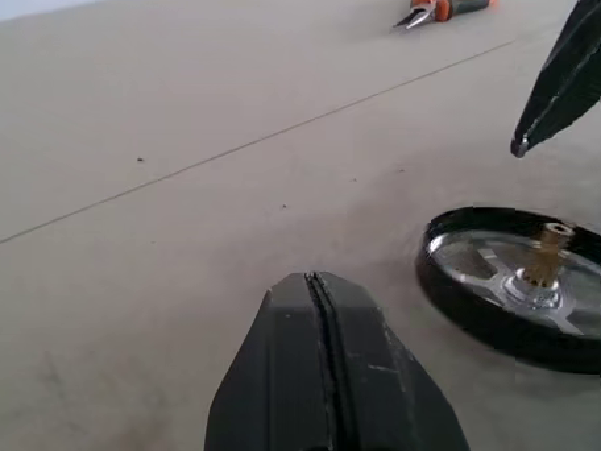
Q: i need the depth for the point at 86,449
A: 0.148 meters
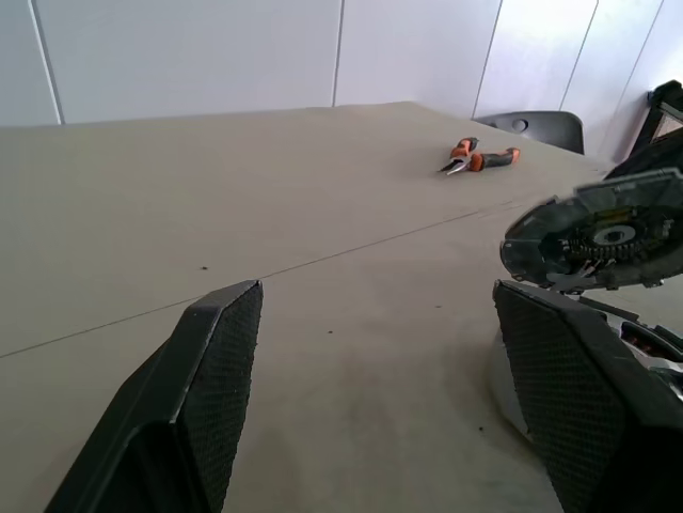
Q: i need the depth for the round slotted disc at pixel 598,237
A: 0.169 meters
